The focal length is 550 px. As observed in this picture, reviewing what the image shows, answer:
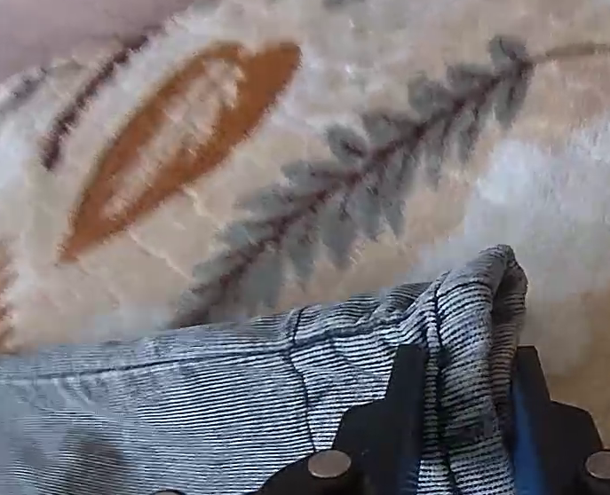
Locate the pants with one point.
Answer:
[51,443]

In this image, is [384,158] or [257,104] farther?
[257,104]

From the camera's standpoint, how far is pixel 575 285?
159 millimetres

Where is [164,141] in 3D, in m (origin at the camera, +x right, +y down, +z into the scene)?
(-0.080, -0.057, 0.295)

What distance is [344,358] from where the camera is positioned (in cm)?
14.3

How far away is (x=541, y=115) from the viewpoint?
197mm

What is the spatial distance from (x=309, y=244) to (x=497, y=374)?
115mm

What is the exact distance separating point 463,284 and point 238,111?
0.611 feet

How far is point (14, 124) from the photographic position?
0.392 m

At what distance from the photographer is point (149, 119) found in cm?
31.3

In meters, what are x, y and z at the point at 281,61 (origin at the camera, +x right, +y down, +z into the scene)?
(-0.016, -0.099, 0.287)

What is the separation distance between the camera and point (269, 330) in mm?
162

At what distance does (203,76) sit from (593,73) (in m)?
0.216

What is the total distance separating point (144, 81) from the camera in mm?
340

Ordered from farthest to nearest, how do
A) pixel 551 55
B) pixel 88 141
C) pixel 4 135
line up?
1. pixel 4 135
2. pixel 88 141
3. pixel 551 55

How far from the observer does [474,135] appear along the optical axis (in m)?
0.207

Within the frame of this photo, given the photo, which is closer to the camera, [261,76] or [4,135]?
[261,76]

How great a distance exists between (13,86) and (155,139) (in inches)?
9.50
